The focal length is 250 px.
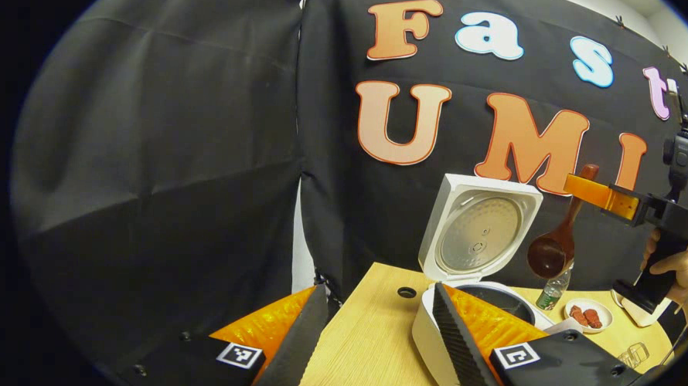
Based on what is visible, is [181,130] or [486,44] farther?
[486,44]

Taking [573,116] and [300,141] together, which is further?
[300,141]

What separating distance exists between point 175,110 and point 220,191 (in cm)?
27.0

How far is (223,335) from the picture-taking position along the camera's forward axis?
0.086 metres

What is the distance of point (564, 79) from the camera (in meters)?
0.477

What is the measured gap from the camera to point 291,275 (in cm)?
109.2

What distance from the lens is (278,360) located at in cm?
7.2

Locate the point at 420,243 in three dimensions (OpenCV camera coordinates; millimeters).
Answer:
(273, 211, 852)

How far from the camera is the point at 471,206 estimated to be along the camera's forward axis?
1.264ft

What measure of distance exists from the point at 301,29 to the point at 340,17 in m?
0.170

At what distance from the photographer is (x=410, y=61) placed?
702 mm

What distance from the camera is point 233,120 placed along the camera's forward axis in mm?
602

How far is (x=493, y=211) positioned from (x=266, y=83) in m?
0.756

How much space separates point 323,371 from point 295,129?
875mm

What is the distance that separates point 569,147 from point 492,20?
566 mm

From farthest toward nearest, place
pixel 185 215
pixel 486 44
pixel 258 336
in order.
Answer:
pixel 486 44 > pixel 185 215 > pixel 258 336

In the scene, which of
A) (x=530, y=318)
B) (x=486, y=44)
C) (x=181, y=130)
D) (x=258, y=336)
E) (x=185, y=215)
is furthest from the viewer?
(x=486, y=44)

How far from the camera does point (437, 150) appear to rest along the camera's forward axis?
0.736 m

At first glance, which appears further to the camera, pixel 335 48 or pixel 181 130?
pixel 335 48

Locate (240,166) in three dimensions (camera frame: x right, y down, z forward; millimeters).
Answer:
(-295, -84, 658)

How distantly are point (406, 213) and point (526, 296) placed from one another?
557 mm

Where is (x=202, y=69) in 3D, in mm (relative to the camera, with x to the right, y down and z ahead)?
(-364, -336, 465)

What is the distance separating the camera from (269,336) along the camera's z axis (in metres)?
0.090
